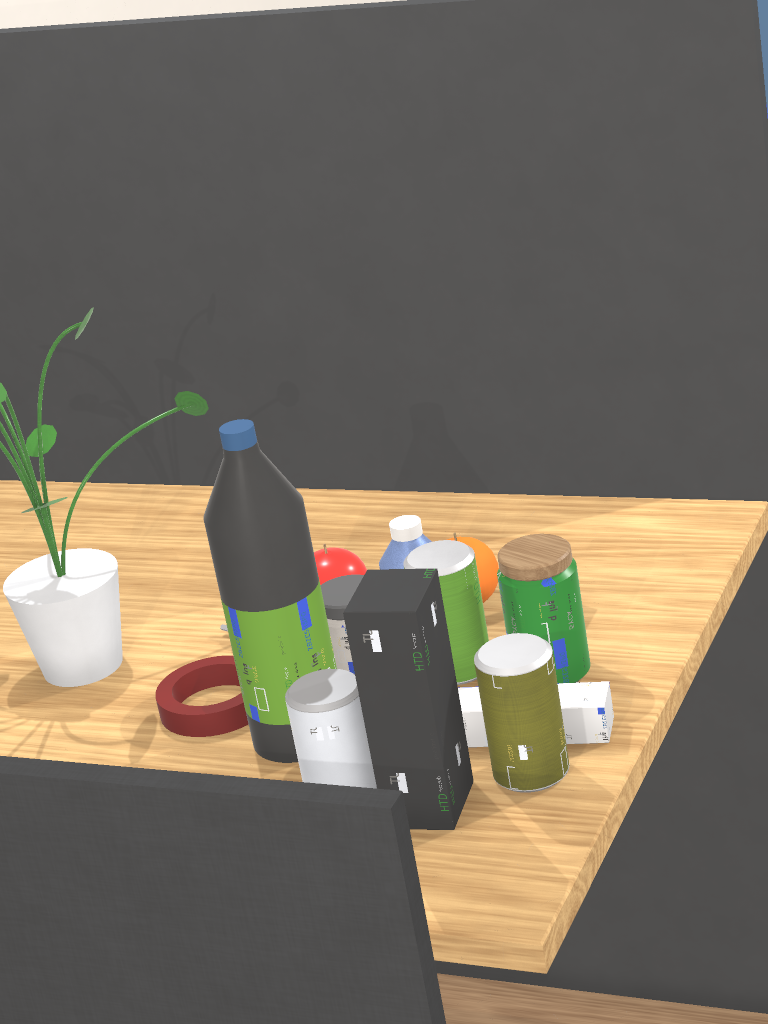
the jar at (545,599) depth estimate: 2.0 meters
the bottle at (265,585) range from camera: 1.9 meters
